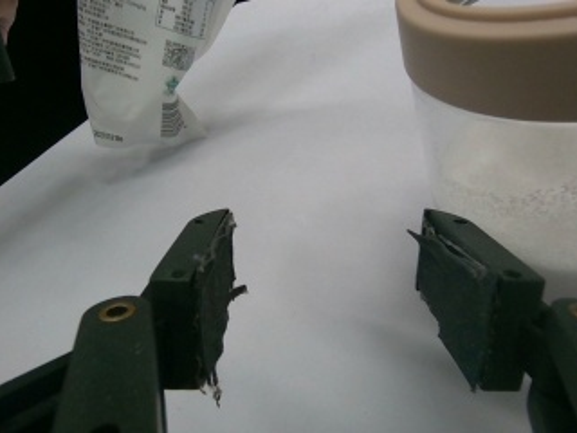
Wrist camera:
the jar located at (563, 136) observed depth: 0.071 metres
sensor-to-pixel (451, 121) distance: 0.088 metres
camera-nearest of pixel (51, 331) and pixel (558, 320): pixel (558, 320)
